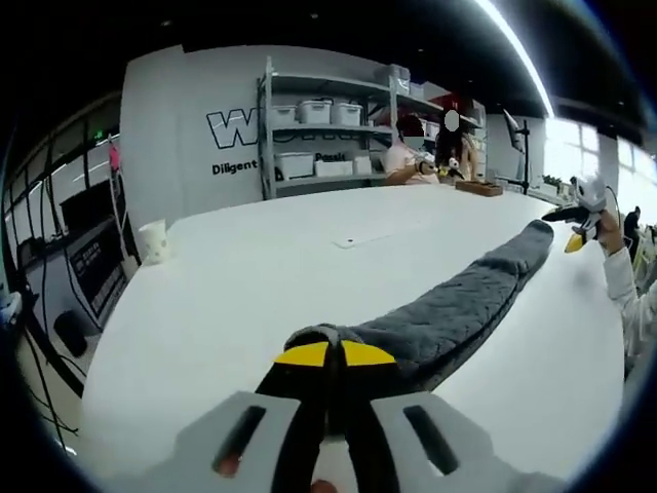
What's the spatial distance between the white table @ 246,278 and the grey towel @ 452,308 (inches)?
~11.8 inches
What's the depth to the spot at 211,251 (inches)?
Maybe 17.4 inches.
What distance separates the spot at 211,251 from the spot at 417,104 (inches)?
About 130.4 inches.
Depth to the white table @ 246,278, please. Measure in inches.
The white table @ 246,278 sits about 13.1 inches away.
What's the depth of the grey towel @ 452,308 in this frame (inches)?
I'd say 7.9 inches.
